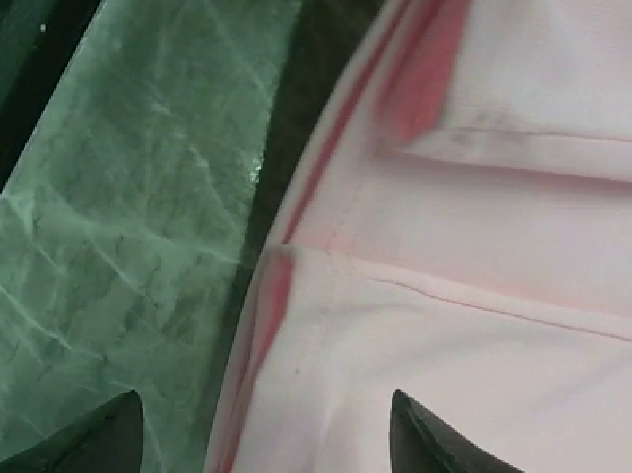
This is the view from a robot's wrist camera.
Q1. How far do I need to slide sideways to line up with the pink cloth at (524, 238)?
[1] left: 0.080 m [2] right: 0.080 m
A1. 2

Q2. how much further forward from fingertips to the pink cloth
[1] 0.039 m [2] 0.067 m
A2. 2

